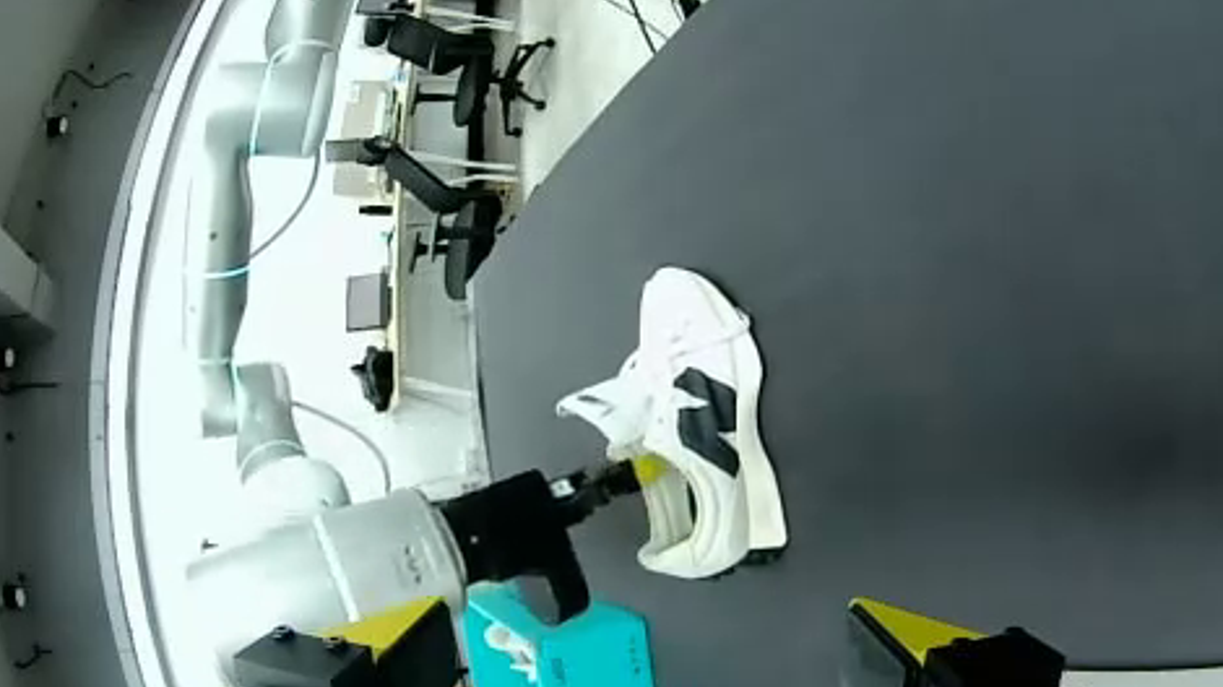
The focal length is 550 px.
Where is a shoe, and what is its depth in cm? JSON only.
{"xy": [683, 402], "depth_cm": 45.2}
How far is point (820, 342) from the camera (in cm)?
42.7
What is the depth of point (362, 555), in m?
0.282
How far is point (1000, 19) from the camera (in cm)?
25.3
